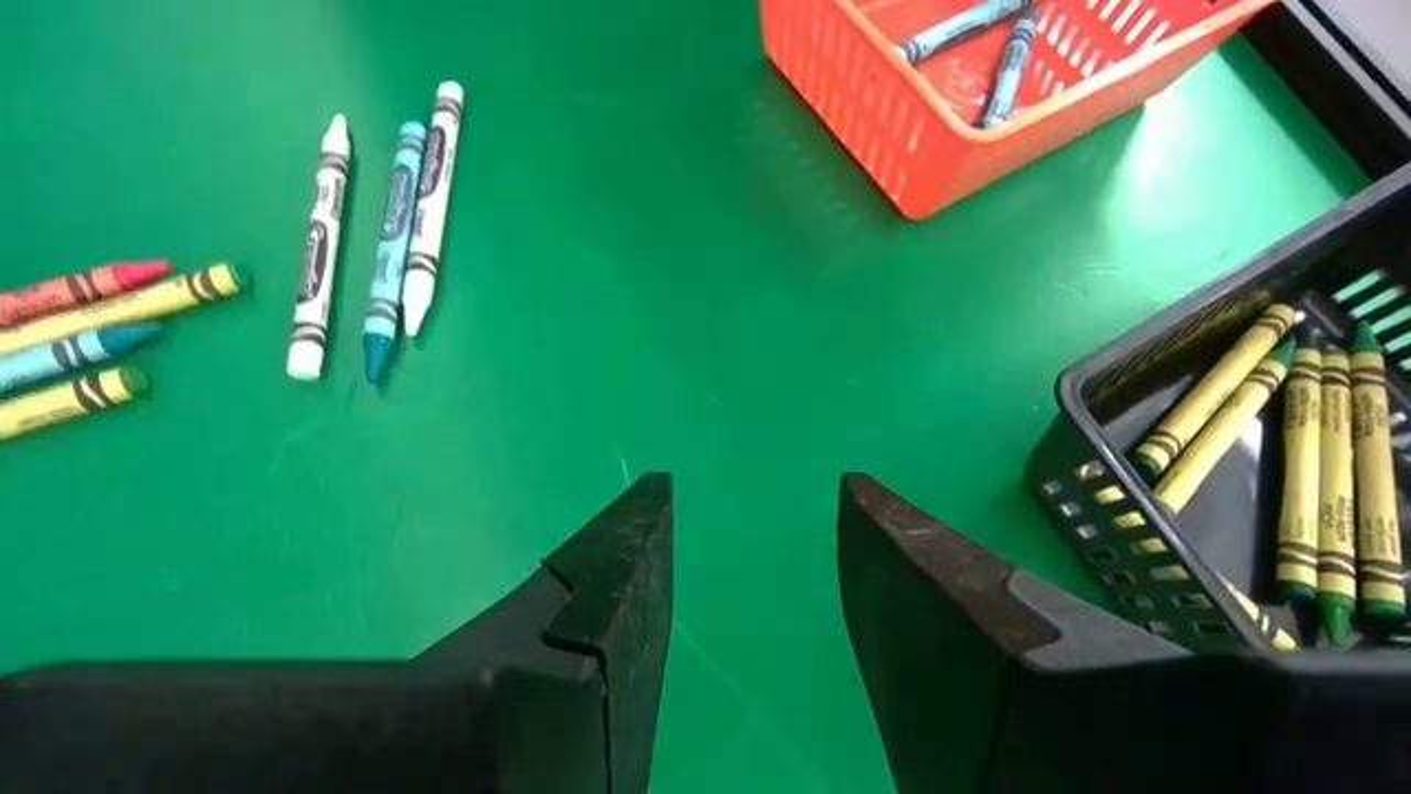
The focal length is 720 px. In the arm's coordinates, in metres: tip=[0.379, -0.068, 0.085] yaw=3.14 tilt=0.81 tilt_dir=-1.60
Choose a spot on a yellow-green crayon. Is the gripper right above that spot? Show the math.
Yellow-green crayon: at (1379, 528)
Going straight down, the gripper lands at: (733, 609)
Gap right in the picture: about 0.181 m
Gap up in the picture: about 0.022 m
Picture right, in the arm's axes = (cos(yaw), sin(yaw)) = (cos(3.14), sin(3.14)) = (-1.000, 0.002)
Picture up, in the arm's axes = (-sin(yaw), cos(yaw)) = (-0.002, -1.000)
Move = gap right * picture right + gap up * picture up = 0.181 * (-1.000, 0.002) + 0.022 * (-0.002, -1.000) = (-0.181, -0.022) m
Target = tip + move = (0.379, -0.068) + (-0.181, -0.022) = (0.198, -0.090) m
Length of the move = sqrt((-0.181)^2 + (-0.022)^2) = 0.182 m
Lined up (within 0.02 m)? 0.182 >= 0.02, so no
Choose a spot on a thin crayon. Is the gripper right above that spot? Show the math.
Thin crayon: at (380, 327)
Going straight down, the gripper lands at: (733, 609)
Gap right in the picture: about -0.100 m
Gap up in the picture: about 0.074 m
Picture right, in the arm's axes = (cos(yaw), sin(yaw)) = (cos(3.14), sin(3.14)) = (-1.000, 0.002)
Picture up, in the arm's axes = (-sin(yaw), cos(yaw)) = (-0.002, -1.000)
Move = gap right * picture right + gap up * picture up = -0.100 * (-1.000, 0.002) + 0.074 * (-0.002, -1.000) = (0.100, -0.074) m
Target = tip + move = (0.379, -0.068) + (0.100, -0.074) = (0.479, -0.142) m
Length of the move = sqrt(0.100^2 + (-0.074)^2) = 0.124 m
Lined up (within 0.02 m)? 0.124 >= 0.02, so no
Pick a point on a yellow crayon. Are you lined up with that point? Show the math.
Yellow crayon: at (1182, 422)
Going straight down, the gripper lands at: (733, 609)
Gap right in the picture: about 0.131 m
Gap up in the picture: about 0.052 m
Picture right, in the arm's axes = (cos(yaw), sin(yaw)) = (cos(3.14), sin(3.14)) = (-1.000, 0.002)
Picture up, in the arm's axes = (-sin(yaw), cos(yaw)) = (-0.002, -1.000)
Move = gap right * picture right + gap up * picture up = 0.131 * (-1.000, 0.002) + 0.052 * (-0.002, -1.000) = (-0.131, -0.052) m
Target = tip + move = (0.379, -0.068) + (-0.131, -0.052) = (0.248, -0.120) m
Length of the move = sqrt((-0.131)^2 + (-0.052)^2) = 0.141 m
Lined up (within 0.02 m)? 0.141 >= 0.02, so no
